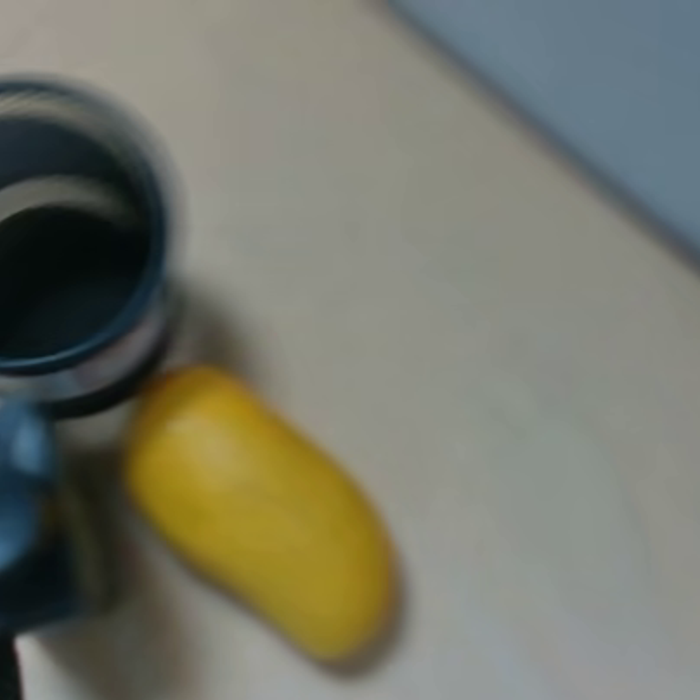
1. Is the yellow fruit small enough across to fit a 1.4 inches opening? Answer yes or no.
no
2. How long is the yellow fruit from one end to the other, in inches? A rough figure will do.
4 inches
